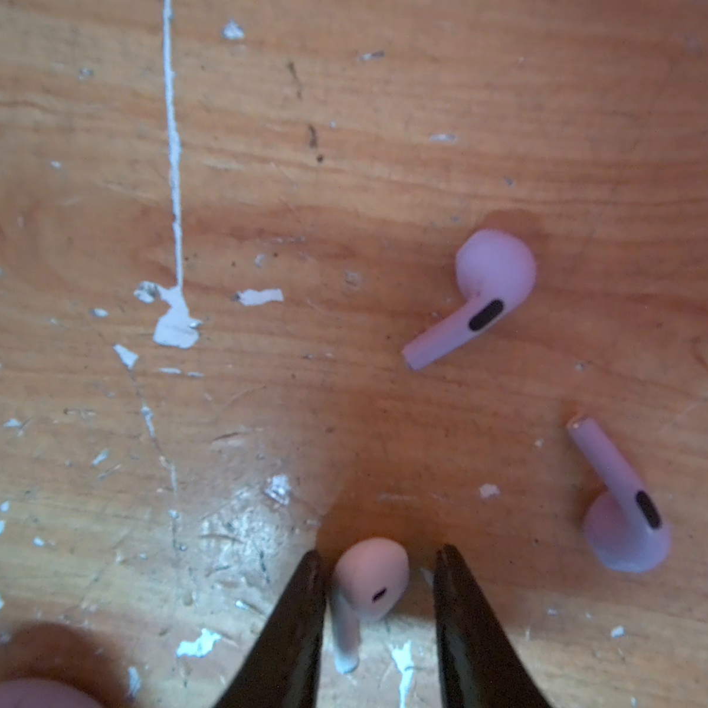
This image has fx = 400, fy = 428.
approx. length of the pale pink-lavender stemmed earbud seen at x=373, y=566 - 28 mm
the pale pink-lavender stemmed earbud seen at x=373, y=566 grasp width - 13 mm
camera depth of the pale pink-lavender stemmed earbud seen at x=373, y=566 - 90 mm
